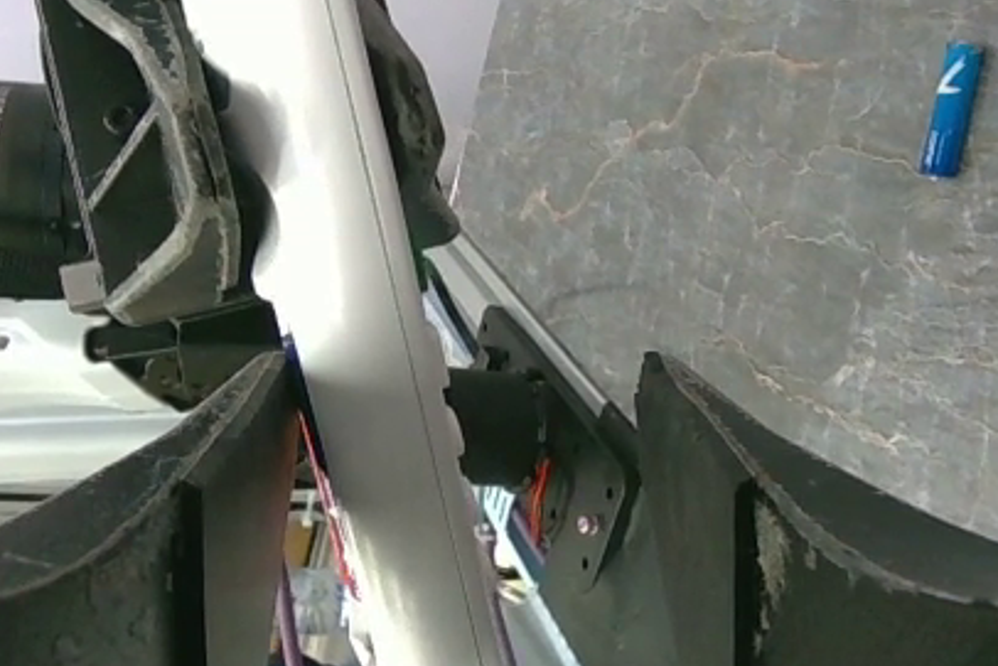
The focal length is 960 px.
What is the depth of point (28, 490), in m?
0.441
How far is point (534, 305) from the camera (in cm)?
57.1
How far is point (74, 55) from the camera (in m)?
0.190
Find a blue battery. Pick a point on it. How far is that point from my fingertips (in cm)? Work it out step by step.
Where the fingertips would meet: at (467, 375), depth ≈ 14.9 cm
Blue battery: at (964, 57), depth ≈ 29.7 cm
Ahead = object depth − fingertip depth = 29.7 − 14.9 = 14.8 cm
Right of the fingertips ≈ 15.2 cm
Down from the fingertips ≈ -8.0 cm
Distance = √(ahead² + right² + down²) = √(14.8² + 15.2² + (-8.0)²) = 22.7 cm
